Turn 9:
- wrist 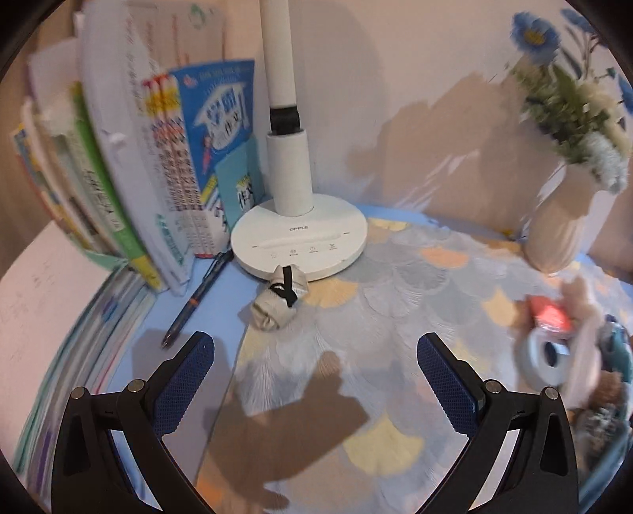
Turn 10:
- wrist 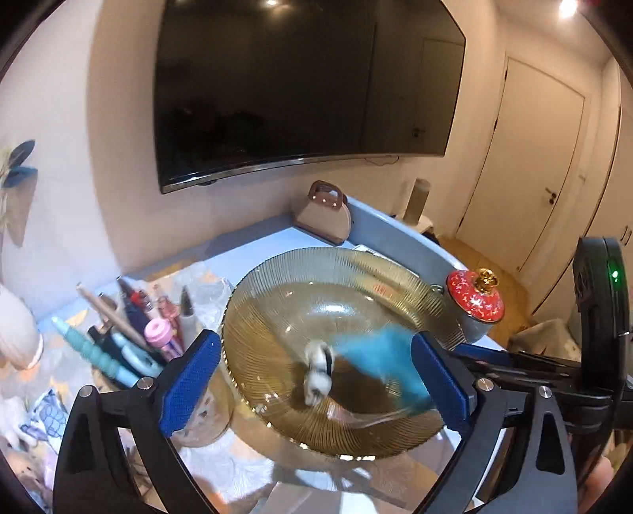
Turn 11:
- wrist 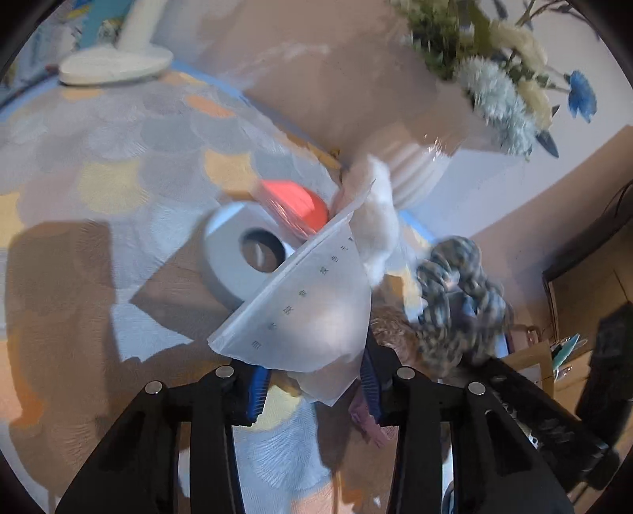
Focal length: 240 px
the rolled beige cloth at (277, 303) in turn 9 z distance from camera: 0.185 metres
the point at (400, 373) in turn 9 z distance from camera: 0.164 metres
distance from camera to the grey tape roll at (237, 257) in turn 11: 0.120 metres
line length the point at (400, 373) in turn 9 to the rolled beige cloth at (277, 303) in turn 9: 0.110 metres
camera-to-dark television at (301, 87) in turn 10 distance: 0.273 metres
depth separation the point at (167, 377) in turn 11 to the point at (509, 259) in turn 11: 0.298 metres
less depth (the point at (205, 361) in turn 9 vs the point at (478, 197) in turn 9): The point at (205, 361) in turn 9
